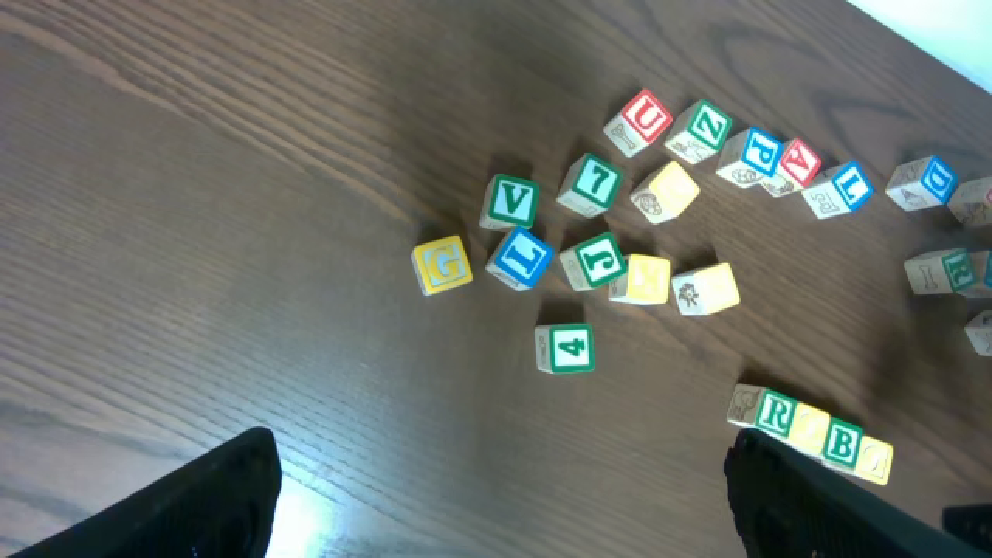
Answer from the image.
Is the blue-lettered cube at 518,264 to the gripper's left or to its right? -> right
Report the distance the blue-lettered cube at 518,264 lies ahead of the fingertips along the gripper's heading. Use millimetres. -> 222
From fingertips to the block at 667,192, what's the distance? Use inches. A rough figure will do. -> 12
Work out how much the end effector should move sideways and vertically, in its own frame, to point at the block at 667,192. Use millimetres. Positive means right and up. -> 116, -28
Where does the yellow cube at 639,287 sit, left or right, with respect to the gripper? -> right
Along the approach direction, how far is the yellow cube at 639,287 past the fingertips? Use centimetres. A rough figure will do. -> 23
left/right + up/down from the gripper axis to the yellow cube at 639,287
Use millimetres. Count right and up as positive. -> 94, -82
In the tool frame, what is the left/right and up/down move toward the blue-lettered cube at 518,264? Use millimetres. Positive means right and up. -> 12, -60
